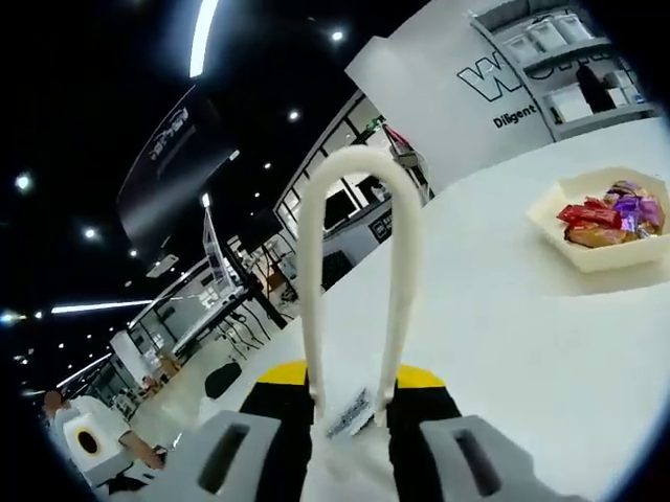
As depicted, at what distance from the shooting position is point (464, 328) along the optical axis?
0.565 feet

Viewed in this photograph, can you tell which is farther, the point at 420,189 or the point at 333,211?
the point at 333,211

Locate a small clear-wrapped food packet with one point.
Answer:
(350, 412)

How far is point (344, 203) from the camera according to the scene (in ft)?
9.236

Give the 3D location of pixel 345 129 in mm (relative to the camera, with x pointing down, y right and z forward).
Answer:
(-2387, -28, 3363)

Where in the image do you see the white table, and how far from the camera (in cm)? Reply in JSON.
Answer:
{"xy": [523, 335], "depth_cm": 11.9}

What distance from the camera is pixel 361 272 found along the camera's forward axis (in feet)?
1.677

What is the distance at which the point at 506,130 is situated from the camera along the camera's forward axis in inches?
59.32

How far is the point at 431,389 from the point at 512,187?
518 mm

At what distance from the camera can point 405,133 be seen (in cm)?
214.8

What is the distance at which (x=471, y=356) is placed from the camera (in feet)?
0.462

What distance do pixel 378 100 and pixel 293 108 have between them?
150.6 centimetres

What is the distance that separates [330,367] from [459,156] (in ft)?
8.163

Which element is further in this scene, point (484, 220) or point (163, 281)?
point (163, 281)

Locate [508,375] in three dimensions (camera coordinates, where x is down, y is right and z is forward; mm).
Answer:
(74, 106, 103)

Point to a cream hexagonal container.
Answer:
(607, 225)

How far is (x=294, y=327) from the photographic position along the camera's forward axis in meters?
0.435

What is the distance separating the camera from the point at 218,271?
61.0 centimetres

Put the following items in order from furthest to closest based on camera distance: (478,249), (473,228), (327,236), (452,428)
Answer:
1. (327,236)
2. (473,228)
3. (478,249)
4. (452,428)

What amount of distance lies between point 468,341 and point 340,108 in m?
4.112
